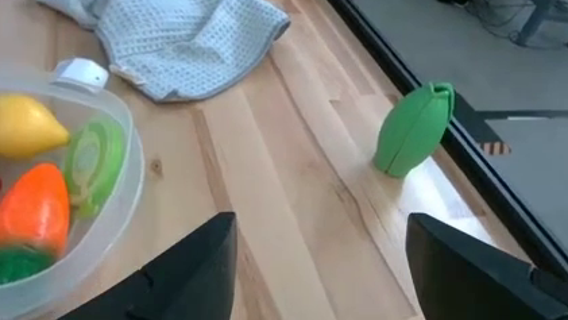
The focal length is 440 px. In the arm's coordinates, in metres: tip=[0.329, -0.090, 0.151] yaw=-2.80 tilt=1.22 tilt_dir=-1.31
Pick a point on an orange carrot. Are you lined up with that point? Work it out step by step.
Orange carrot: at (29, 223)
Going straight down, the gripper lands: below the picture
Error right in the picture ~ -0.122 m
Error up in the picture ~ 0.076 m
Picture right, in the arm's axes = (cos(yaw), sin(yaw)) = (cos(-2.80), sin(-2.80)) = (-0.942, -0.335)
Picture up, in the arm's axes = (-sin(yaw), cos(yaw)) = (0.335, -0.942)
Move = error right * picture right + error up * picture up = -0.122 * (-0.942, -0.335) + 0.076 * (0.335, -0.942) = (0.140, -0.031) m
Goal = tip + move = (0.329, -0.090) + (0.140, -0.031) = (0.469, -0.121) m
Distance to move = sqrt(0.140**2 + (-0.031)**2) = 0.143 m
Lined up (within 0.02 m)? 0.143 >= 0.02, so no
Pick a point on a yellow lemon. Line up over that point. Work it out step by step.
Yellow lemon: at (14, 128)
Going straight down, the gripper lands: below the picture
Error right in the picture ~ -0.164 m
Error up in the picture ~ 0.151 m
Picture right, in the arm's axes = (cos(yaw), sin(yaw)) = (cos(-2.80), sin(-2.80)) = (-0.942, -0.335)
Picture up, in the arm's axes = (-sin(yaw), cos(yaw)) = (0.335, -0.942)
Move = error right * picture right + error up * picture up = -0.164 * (-0.942, -0.335) + 0.151 * (0.335, -0.942) = (0.205, -0.087) m
Goal = tip + move = (0.329, -0.090) + (0.205, -0.087) = (0.534, -0.177) m
Distance to move = sqrt(0.205**2 + (-0.087)**2) = 0.223 m
Lined up already (within 0.02 m)? 0.223 >= 0.02, so no
